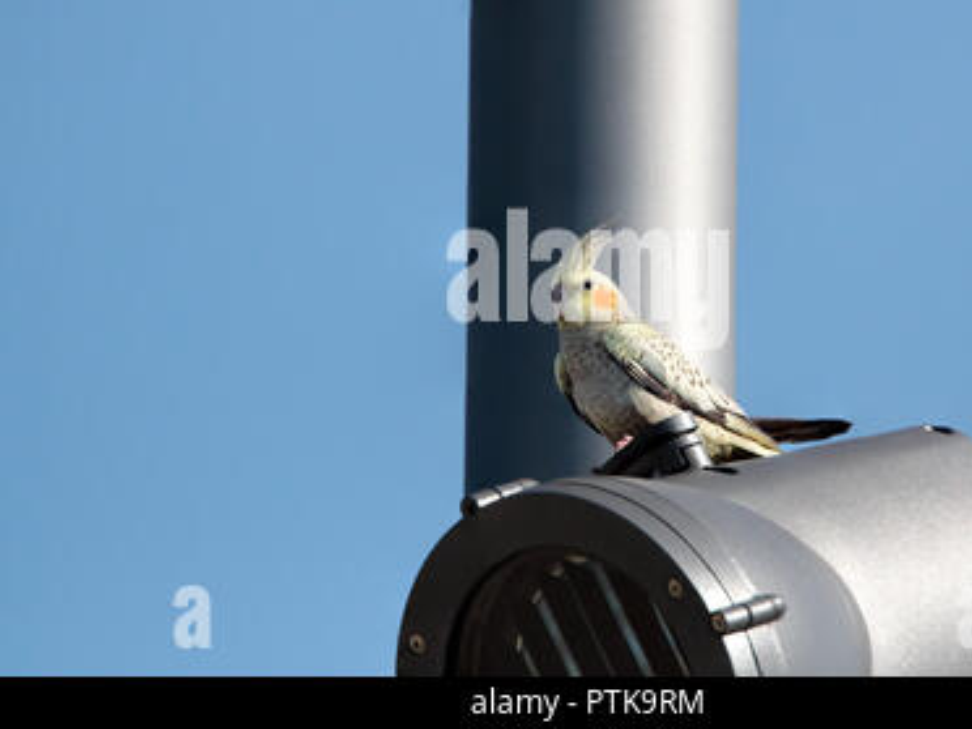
Between the vent grille and the bird, the greater distance from the camera belongs to the bird.
From the lens, the grey metal housing is about one hundred eight centimetres away.
